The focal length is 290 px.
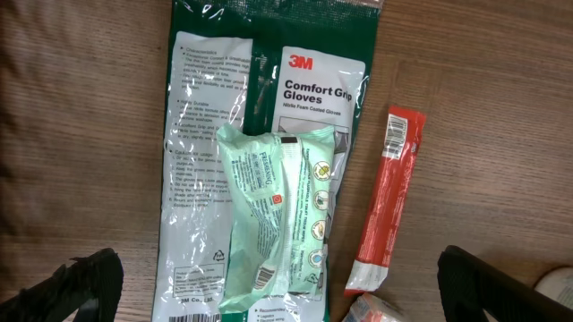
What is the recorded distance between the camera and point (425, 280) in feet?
0.820

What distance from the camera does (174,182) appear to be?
0.632ft

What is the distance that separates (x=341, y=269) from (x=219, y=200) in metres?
0.116

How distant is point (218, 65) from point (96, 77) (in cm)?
8.5

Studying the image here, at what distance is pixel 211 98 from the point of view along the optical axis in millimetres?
192

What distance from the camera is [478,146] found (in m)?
0.239

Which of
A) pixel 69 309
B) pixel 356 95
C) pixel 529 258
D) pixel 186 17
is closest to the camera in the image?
pixel 69 309

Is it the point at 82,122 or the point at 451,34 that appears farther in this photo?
the point at 451,34

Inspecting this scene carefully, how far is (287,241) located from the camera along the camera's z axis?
0.185m

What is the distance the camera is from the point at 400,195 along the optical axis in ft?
0.731

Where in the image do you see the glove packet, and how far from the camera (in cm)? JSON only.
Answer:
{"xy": [268, 80], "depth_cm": 19.6}

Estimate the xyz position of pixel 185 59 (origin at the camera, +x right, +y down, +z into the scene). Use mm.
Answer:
(-66, -66, 188)

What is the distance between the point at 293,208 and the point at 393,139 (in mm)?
96

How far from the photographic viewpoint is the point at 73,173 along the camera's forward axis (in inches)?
7.99

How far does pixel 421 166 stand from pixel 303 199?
0.112 m

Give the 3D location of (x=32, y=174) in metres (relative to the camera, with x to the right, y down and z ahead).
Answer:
(-0.177, 0.009, 0.200)

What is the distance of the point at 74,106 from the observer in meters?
0.198

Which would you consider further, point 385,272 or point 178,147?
point 385,272
